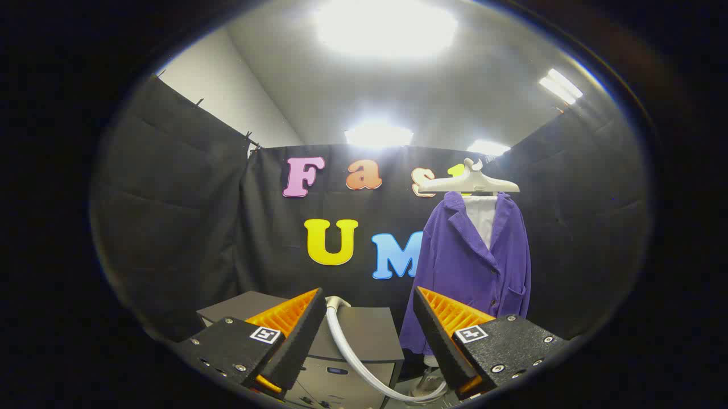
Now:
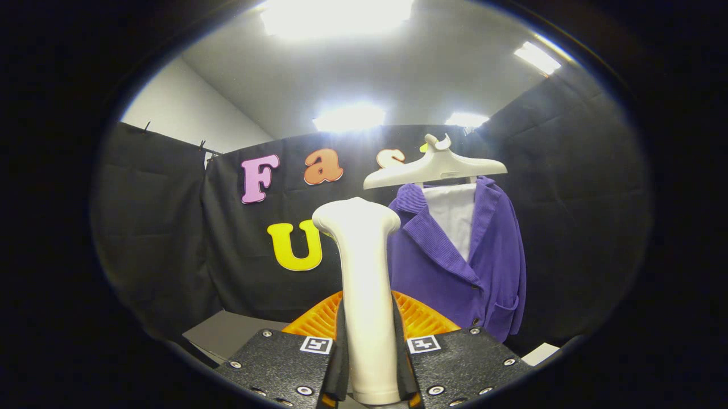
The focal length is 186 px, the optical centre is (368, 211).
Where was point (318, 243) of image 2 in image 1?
[351, 241]
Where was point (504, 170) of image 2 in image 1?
[517, 189]
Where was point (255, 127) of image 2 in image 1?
[291, 131]
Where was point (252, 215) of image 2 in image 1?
[291, 207]
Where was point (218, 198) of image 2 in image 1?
[259, 187]
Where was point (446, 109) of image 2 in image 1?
[472, 137]
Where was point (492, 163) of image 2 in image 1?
[509, 184]
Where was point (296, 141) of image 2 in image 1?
[341, 149]
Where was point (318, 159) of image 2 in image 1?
[361, 167]
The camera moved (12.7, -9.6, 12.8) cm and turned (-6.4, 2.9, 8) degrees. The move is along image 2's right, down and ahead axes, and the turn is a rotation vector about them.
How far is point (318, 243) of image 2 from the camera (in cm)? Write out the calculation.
Match in image 1: (351, 241)
Lens distortion: small
Without the rotation = (351, 241) rotated by (6.4, -2.9, -8) degrees = (345, 223)
Shift in x = 345 - 318 = 27 px
Pixels from centre = 345 - 368 = -23 px
Depth = (focal length * move right - pixels from centre * move ahead) / shift = (186 * 12.7 - (-23) * 12.8) / 27 = (2362.2 - (-294.4)) / 27 = 2656.6 / 27 = 98.4 cm
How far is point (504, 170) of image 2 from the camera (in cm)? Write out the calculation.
Match in image 1: (517, 189)
Lens distortion: too large to triangulate
Estimated depth ≈ 42.3 cm
